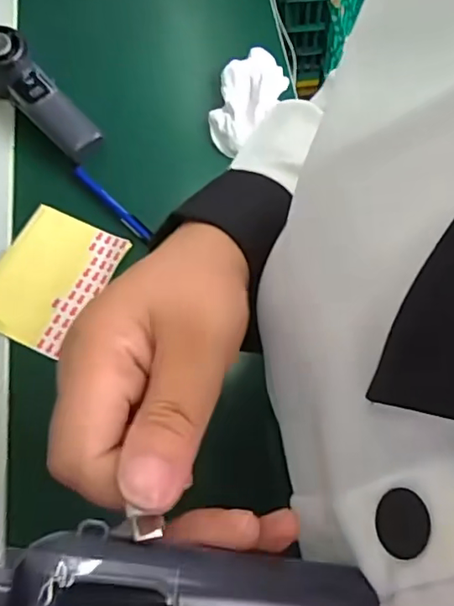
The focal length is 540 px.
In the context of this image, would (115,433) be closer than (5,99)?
Yes

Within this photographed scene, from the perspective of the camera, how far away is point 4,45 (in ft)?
1.742

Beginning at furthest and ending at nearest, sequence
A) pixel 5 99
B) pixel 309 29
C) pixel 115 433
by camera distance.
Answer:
pixel 309 29 → pixel 5 99 → pixel 115 433

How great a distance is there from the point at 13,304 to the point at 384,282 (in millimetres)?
410

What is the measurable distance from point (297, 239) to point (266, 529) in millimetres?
95

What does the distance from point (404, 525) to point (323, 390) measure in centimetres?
4.8

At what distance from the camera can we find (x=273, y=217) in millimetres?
242

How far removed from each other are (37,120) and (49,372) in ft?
0.806

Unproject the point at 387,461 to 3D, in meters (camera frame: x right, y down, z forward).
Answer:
(0.052, 0.049, 0.178)

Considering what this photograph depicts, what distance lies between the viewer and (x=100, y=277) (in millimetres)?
508

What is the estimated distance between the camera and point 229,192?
0.832 ft

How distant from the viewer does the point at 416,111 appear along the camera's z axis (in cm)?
16.7

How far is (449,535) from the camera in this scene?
159 mm

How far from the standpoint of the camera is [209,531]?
18.0cm

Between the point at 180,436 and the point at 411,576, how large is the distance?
7.7 cm

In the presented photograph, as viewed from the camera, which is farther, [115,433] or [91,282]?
[91,282]

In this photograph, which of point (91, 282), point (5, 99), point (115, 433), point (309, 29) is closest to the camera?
point (115, 433)

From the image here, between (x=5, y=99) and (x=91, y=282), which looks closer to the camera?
(x=91, y=282)

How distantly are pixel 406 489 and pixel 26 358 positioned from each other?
38.6 cm

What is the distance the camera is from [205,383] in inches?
7.09

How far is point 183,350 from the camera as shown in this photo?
0.182 m

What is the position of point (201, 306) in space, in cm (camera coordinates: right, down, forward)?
(-0.7, 0.0, 19.1)

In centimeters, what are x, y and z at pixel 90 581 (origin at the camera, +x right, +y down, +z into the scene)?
(-3.3, 6.7, 14.9)
